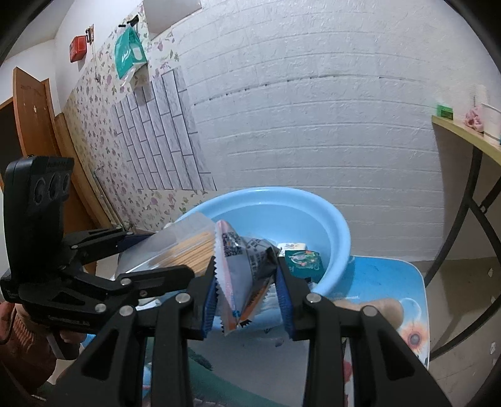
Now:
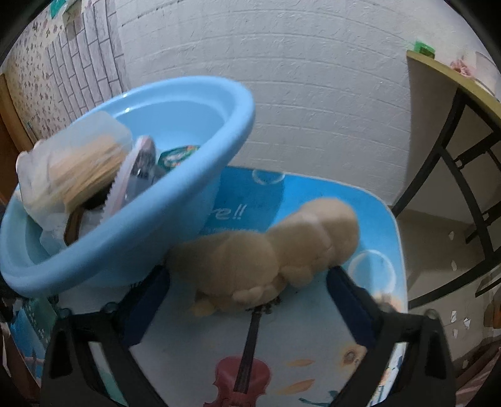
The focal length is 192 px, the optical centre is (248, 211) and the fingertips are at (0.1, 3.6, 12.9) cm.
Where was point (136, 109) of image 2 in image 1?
[238, 208]
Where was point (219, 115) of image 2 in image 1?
[324, 230]
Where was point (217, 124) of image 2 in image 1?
[322, 236]
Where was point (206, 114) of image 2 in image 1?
[306, 222]
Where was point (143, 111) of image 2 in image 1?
[245, 210]
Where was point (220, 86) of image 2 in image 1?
[317, 203]
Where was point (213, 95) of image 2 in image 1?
[311, 208]
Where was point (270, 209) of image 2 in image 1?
[348, 280]
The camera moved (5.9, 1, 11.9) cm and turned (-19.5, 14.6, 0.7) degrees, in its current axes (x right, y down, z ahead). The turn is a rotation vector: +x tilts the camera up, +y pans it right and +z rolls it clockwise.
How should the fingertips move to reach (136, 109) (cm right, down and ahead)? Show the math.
Same point in image 1: (238, 208)
Lens distortion: too large to triangulate
Depth ≈ 18.8 cm
Right of the camera ≈ -14.2 cm
Down from the camera ≈ -12.9 cm
From the fingertips = (right, down, depth) - fingertips = (-14.2, -12.9, 18.8) - (0.1, 3.6, 12.9) = (-14.3, -16.5, 5.9) cm
Is that point where the fingertips would close? no
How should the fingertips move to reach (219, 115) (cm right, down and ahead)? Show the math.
Same point in image 1: (324, 230)
Lens distortion: too large to triangulate
Depth ≈ 14.4 cm
Right of the camera ≈ -2.4 cm
Down from the camera ≈ -7.9 cm
From the fingertips = (right, down, depth) - fingertips = (-2.4, -7.9, 14.4) - (0.1, 3.6, 12.9) = (-2.5, -11.5, 1.5) cm
Is that point where the fingertips would close? no
